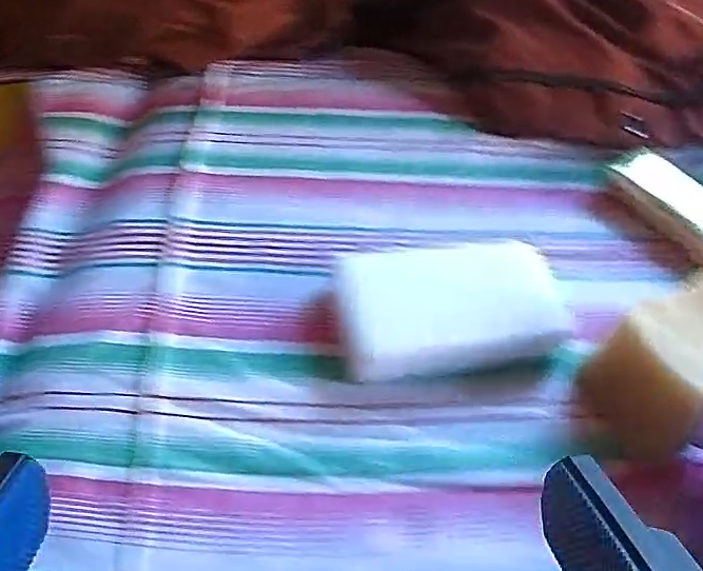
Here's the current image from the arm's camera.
**Question:** depth of the spot at <515, 341>
Reply in plain English.
**Answer:** I'd say 0.259 meters.

**Question:** If you measured from the camera, would the spot at <27, 217> or the spot at <672, 28> be closer? Reply in plain English.
**Answer:** The spot at <27, 217> is nearer.

**Question:** How far is the spot at <6, 328> from where the picture was taken? Reply in plain English.
**Answer:** The spot at <6, 328> sits about 0.260 meters away.

**Question:** Estimate the camera's range to the spot at <98, 216>. Reply in plain English.
**Answer:** The spot at <98, 216> sits about 0.313 meters away.

**Question:** How far is the spot at <366, 26> from me, looking through this camera? Reply in plain English.
**Answer:** 0.438 meters.

**Question:** What's the depth to the spot at <374, 234>? Reply in plain English.
**Answer:** 0.317 meters or so.

